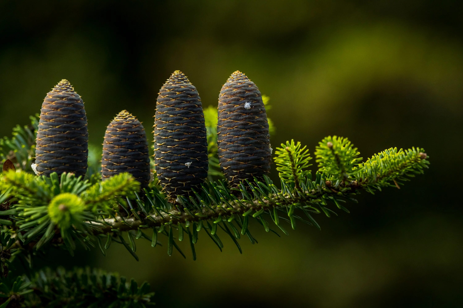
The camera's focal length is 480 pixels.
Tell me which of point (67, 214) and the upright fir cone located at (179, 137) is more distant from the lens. The upright fir cone located at (179, 137).
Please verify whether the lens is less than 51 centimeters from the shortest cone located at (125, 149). Yes.
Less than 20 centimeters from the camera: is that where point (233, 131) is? No.
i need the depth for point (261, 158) Approximately 24.1 centimeters.
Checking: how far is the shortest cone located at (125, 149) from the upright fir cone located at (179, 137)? Approximately 3.1 centimeters.
